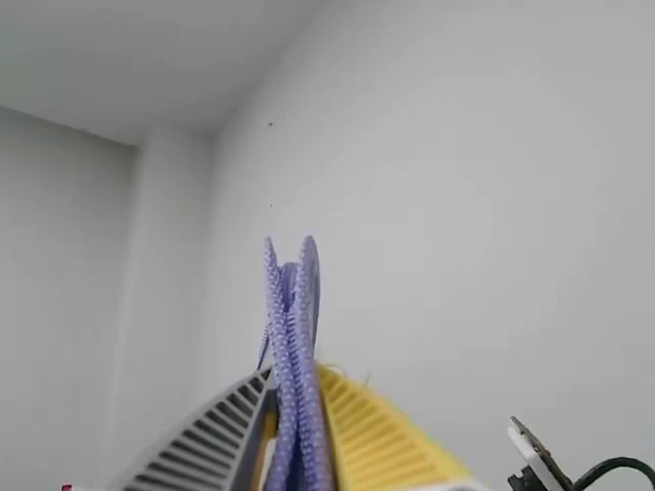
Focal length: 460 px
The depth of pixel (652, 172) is 412 mm.
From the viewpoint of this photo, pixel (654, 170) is 411 mm away.
